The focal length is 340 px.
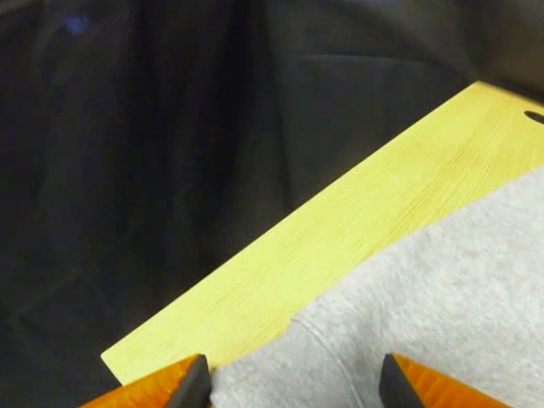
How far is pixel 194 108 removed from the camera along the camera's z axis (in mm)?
492

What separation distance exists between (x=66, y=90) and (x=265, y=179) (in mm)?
490

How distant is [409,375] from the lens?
10.4 centimetres

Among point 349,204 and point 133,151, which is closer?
point 349,204

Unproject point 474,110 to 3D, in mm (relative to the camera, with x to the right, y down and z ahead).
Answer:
(284, -160, 395)

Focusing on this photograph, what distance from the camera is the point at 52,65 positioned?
0.897 feet

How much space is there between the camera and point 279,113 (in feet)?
2.195

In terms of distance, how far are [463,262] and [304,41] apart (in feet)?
1.799

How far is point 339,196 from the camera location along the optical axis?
0.243 metres

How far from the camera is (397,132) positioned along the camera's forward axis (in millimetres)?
635

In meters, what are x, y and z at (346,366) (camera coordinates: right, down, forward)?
(0.032, 0.082, 0.128)

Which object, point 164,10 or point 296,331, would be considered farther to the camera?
point 164,10

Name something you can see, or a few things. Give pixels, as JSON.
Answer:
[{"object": "sweatshirt", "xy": [507, 297]}]

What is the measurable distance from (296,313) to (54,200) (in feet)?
1.155

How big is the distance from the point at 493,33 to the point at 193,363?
0.670 metres

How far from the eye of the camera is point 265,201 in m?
0.760

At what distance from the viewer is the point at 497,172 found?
0.261 meters

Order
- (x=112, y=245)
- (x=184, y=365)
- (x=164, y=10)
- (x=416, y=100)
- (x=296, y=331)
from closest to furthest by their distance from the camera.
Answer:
1. (x=184, y=365)
2. (x=296, y=331)
3. (x=164, y=10)
4. (x=112, y=245)
5. (x=416, y=100)
